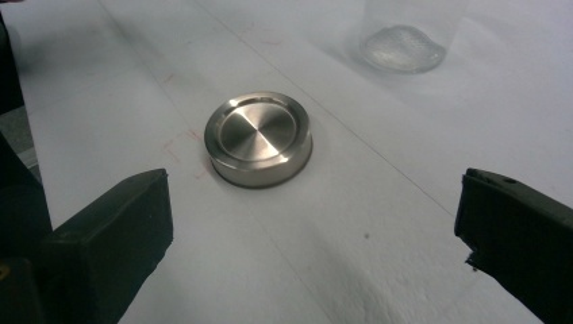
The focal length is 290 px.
Query: What's the camera's distance to the spot at x=399, y=272?
(a) 15.5cm (b) 31.4cm (c) 63.6cm (d) 129.0cm
Result: a
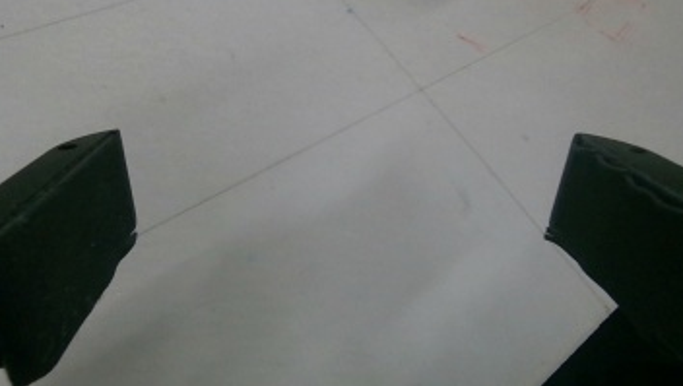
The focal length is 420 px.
Query: What's the camera's distance to the spot at x=97, y=231?
(a) 7.2cm (b) 15.4cm (c) 3.3cm
Result: a
